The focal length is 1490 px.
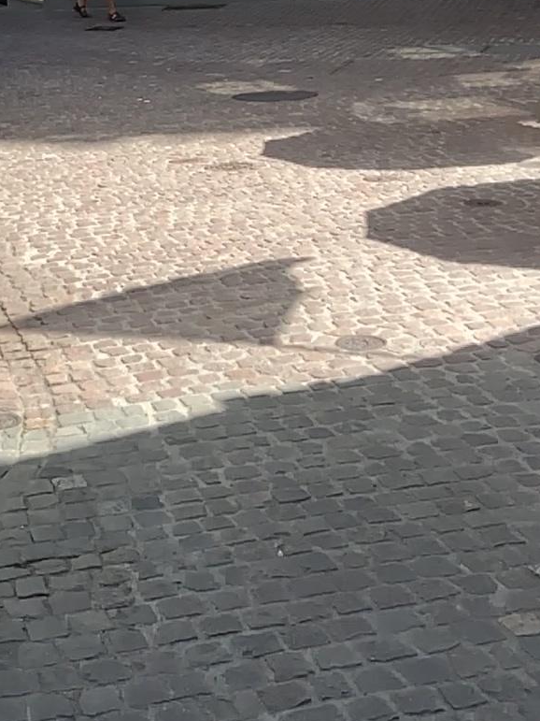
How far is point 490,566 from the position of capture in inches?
145

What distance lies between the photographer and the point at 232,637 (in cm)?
339

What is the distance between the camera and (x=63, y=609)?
3.50m

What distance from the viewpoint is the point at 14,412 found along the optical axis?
473 cm

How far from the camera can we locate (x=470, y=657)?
3.28 metres

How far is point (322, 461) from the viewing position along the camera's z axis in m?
4.34
